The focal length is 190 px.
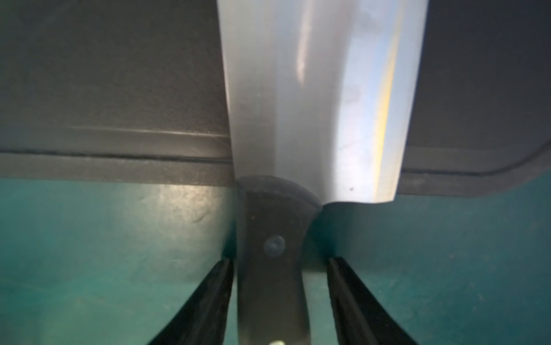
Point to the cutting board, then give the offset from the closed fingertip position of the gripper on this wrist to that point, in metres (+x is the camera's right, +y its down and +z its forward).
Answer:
(104,75), offset (-0.064, -0.081, -0.028)

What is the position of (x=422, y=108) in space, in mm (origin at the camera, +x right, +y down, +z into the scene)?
(58, -22, 75)

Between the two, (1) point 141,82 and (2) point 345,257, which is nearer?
(1) point 141,82

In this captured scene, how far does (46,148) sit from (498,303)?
0.776 feet

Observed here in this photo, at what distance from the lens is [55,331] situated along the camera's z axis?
4.04 inches

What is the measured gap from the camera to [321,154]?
0.244 ft

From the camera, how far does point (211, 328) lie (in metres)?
0.077

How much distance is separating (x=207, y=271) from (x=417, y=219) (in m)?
0.104

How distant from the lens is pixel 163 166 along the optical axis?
7.8 cm

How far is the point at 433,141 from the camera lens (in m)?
0.080

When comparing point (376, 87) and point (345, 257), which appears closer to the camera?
point (376, 87)

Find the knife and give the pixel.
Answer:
[313,89]

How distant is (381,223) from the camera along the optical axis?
0.092 metres

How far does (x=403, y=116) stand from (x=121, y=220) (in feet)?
0.408

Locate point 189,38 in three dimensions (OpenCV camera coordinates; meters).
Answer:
(-0.028, -0.041, 0.065)

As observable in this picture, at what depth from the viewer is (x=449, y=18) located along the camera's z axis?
0.067 m

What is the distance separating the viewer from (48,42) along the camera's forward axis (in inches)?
2.49

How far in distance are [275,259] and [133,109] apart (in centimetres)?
7.5
